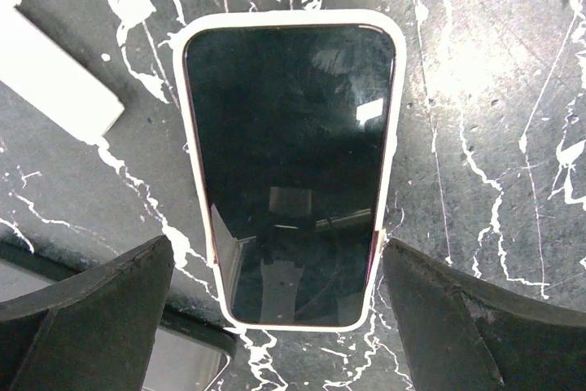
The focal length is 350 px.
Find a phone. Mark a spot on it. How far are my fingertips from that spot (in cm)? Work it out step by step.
Where the fingertips would meet: at (276, 240), depth ≈ 14.9 cm
Phone: at (290, 75), depth ≈ 11.7 cm
Forward = object depth - fingertip depth = 11.7 - 14.9 = -3.2 cm
Right of the fingertips ≈ 0.5 cm
Down from the fingertips ≈ -5.9 cm
Distance = √(forward² + right² + down²) = √((-3.2)² + 0.5² + (-5.9)²) = 6.7 cm
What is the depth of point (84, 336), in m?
0.08
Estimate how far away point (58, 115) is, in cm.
13.0
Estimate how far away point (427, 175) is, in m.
0.14
